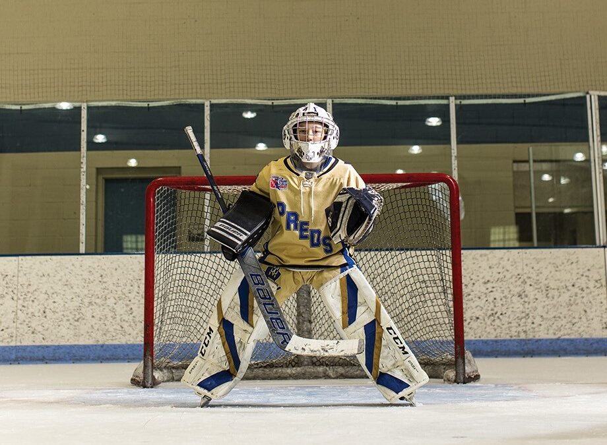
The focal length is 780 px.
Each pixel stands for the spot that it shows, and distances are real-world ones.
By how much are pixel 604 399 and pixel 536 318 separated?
232 cm

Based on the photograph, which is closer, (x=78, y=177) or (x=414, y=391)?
(x=414, y=391)

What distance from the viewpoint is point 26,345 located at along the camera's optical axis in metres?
4.96

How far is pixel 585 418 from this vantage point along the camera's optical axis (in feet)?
7.24

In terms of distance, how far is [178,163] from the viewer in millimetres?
5699

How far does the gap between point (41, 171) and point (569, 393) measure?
418cm

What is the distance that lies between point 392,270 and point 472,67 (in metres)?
2.13

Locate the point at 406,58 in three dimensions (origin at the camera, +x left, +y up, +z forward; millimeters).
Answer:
(-798, 1269, 6016)

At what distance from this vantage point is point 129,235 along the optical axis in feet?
17.8

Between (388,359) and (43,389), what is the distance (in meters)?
1.58

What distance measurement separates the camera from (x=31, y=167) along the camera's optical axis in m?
5.77

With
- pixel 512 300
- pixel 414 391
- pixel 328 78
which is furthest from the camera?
pixel 328 78

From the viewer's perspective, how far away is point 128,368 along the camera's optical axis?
452cm

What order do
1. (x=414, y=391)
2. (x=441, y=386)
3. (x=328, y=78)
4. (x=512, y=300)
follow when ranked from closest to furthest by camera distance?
(x=414, y=391)
(x=441, y=386)
(x=512, y=300)
(x=328, y=78)

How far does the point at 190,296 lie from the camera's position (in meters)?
4.49

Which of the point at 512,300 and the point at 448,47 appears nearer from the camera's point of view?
the point at 512,300

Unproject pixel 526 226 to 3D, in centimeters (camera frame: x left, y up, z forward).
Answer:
(-160, -3, 559)

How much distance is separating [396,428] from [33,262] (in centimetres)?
359

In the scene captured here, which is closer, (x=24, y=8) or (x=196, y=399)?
(x=196, y=399)

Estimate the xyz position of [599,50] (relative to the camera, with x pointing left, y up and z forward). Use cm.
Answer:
(-233, 136, 614)

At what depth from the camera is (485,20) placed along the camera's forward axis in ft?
20.2

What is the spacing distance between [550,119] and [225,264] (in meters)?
2.63

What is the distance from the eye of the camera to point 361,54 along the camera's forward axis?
601cm
